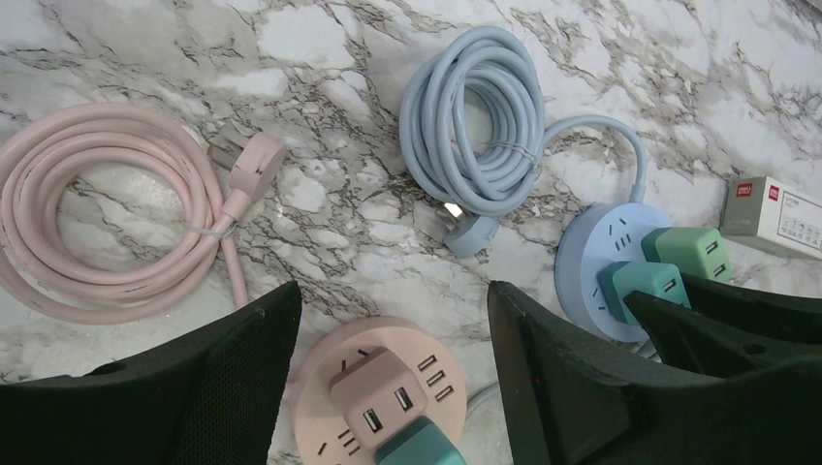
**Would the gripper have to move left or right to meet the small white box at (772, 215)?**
Right.

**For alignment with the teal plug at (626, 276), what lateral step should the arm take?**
Right 5.9 inches.

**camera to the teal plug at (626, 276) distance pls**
11.1 inches.

